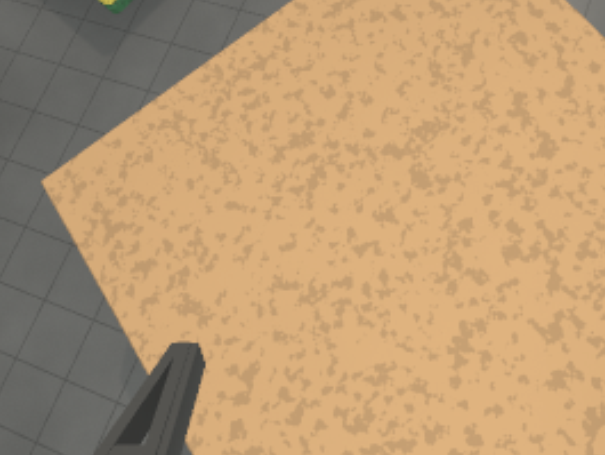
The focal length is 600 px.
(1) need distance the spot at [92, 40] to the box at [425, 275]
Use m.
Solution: 0.228 m
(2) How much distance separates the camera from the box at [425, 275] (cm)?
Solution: 16.7 cm
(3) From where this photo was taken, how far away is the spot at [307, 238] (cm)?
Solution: 18.1 cm
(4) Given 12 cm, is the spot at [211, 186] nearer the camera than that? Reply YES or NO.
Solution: NO
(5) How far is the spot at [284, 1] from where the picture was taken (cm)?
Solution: 28.8 cm
